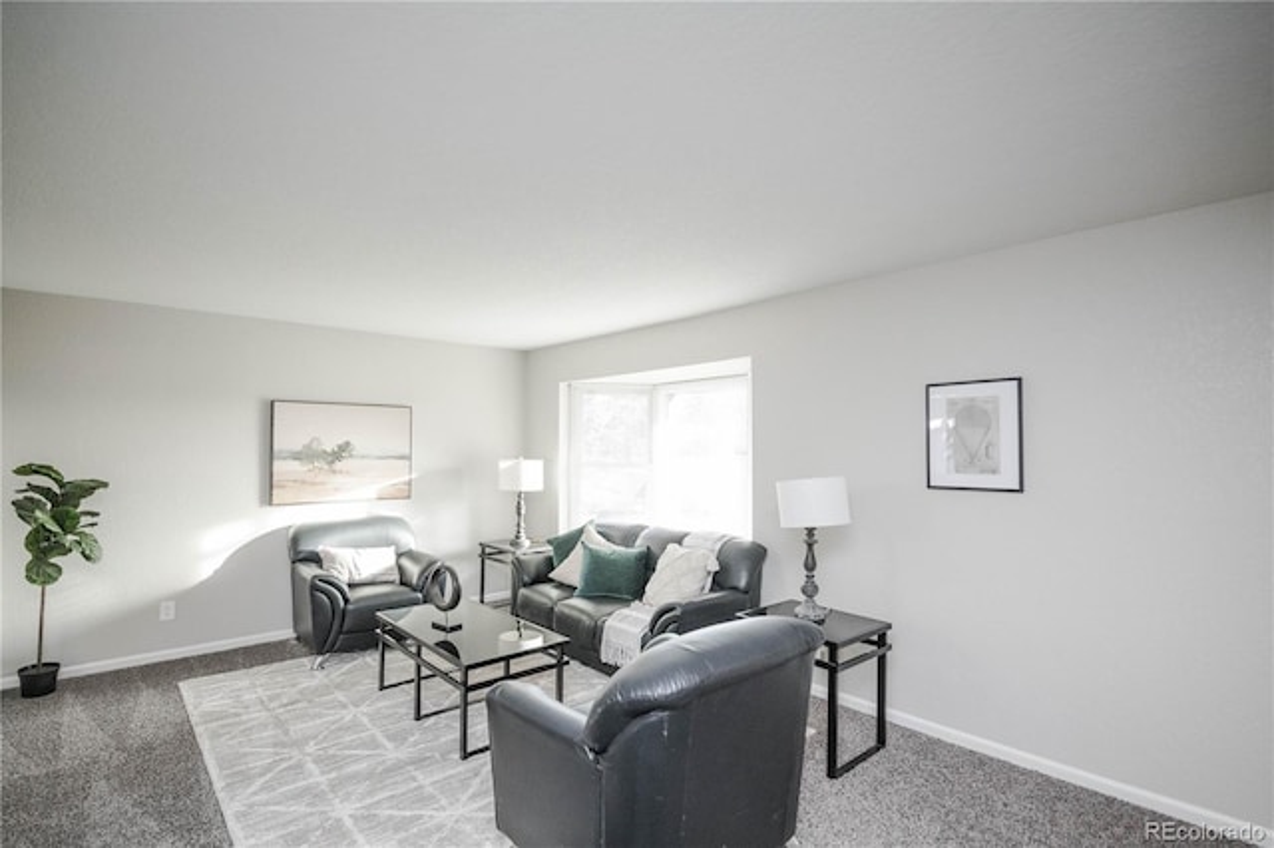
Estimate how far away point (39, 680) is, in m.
3.847
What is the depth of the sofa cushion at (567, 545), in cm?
504.3
